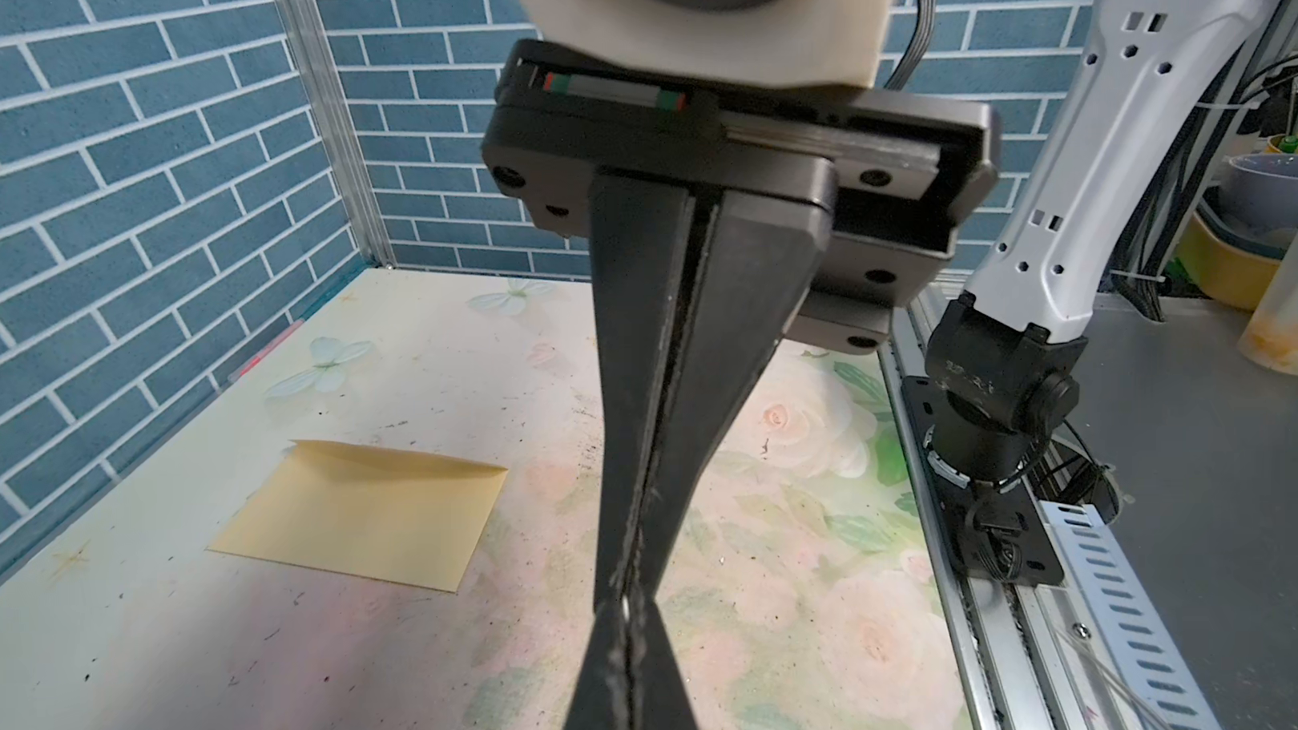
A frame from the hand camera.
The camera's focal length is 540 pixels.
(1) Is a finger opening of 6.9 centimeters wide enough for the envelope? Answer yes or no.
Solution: no
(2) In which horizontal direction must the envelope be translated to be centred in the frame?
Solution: right
